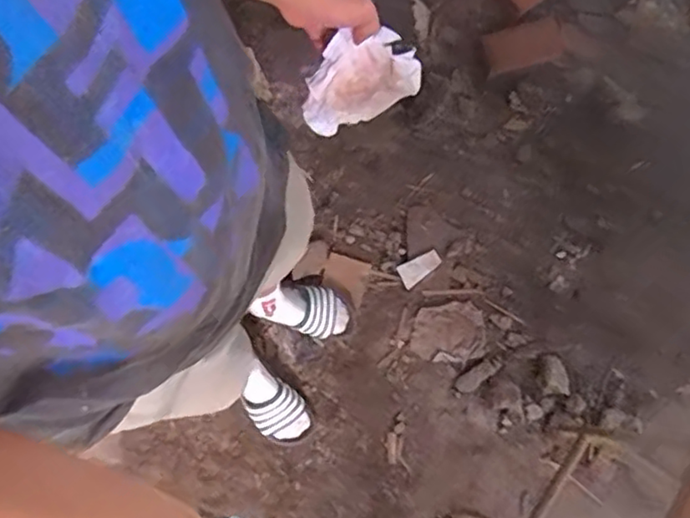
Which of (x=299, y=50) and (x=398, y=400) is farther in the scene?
(x=299, y=50)

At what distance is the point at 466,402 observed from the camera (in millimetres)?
1491

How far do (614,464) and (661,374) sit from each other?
0.231 metres

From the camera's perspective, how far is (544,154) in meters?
1.581

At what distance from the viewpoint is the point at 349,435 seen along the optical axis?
1.458 meters

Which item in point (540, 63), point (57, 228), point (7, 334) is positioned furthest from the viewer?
point (540, 63)

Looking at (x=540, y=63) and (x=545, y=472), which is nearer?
(x=545, y=472)

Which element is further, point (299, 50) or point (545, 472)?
point (299, 50)

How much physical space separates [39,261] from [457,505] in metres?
1.308

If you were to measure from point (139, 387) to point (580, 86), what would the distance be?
1417 millimetres

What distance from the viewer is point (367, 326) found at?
151.9 cm

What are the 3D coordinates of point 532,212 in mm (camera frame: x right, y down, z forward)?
(461, -115, 1562)

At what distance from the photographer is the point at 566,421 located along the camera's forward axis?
1.447 metres

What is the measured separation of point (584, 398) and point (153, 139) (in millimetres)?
1355

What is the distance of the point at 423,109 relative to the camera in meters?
1.609

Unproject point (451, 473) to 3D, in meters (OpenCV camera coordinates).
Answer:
(0.243, 0.491, 1.454)

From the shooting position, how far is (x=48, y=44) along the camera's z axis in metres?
0.260

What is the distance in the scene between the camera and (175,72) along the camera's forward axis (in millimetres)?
346

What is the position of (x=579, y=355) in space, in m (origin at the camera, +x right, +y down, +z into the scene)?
(0.550, 0.227, 1.501)

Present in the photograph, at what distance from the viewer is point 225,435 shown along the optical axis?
146.2cm

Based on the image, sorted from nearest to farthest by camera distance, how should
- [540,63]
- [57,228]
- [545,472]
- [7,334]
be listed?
[57,228] → [7,334] → [545,472] → [540,63]

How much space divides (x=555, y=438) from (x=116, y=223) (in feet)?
4.314

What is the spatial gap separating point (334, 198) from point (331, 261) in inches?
6.46
